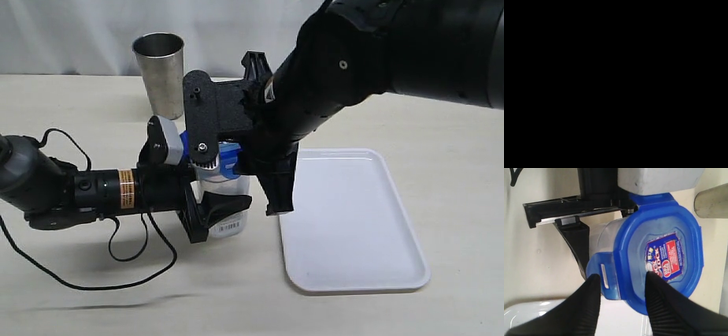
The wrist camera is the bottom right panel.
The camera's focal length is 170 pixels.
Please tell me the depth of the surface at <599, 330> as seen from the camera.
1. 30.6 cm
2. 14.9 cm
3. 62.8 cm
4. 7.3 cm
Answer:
1
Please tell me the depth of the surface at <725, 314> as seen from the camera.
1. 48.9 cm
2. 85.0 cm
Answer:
1
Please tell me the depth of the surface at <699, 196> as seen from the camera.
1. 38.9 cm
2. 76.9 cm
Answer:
1
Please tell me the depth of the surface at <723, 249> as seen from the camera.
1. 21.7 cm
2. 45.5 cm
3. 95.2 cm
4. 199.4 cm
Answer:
2
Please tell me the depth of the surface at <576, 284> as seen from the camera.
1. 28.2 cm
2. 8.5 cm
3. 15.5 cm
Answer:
1
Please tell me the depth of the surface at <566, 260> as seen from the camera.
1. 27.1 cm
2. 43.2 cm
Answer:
1
